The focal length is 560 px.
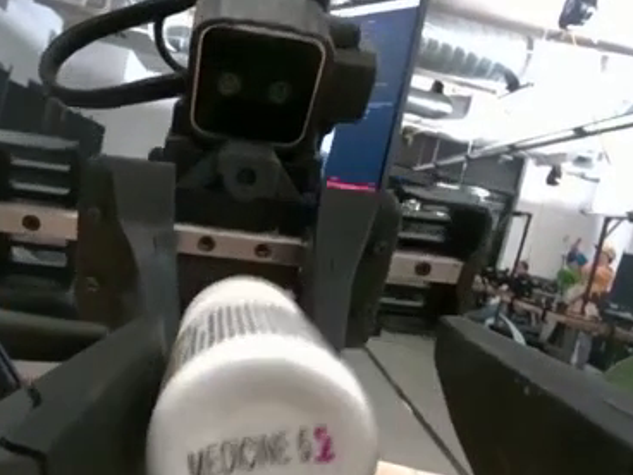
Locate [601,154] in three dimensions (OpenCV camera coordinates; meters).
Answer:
(2.297, -0.679, 4.780)

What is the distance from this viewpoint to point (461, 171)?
4947 millimetres

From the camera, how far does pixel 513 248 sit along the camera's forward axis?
4.919 m

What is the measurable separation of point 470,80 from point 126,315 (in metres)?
4.808

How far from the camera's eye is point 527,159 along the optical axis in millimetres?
4906

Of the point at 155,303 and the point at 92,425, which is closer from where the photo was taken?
the point at 92,425

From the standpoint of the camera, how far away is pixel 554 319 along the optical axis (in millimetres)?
4585

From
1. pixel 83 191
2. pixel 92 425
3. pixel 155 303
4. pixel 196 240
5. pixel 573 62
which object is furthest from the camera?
pixel 573 62

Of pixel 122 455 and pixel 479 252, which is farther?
pixel 479 252

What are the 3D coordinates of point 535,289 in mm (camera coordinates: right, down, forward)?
(1790, 434, 4790)

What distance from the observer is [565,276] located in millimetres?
4755

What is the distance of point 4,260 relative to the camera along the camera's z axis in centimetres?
19.2

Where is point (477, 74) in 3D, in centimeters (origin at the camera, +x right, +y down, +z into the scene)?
(124.3, -127.4, 450.8)

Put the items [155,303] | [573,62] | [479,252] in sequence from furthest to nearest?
[573,62] → [479,252] → [155,303]

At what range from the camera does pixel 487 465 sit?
0.296ft

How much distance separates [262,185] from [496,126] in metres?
4.945

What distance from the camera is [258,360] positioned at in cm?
7.5

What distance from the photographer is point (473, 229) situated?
212 millimetres

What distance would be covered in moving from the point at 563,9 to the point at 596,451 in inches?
173.99

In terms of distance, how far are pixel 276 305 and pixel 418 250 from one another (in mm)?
119

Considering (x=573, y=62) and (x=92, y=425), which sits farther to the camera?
(x=573, y=62)

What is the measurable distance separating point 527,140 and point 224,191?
4.956m
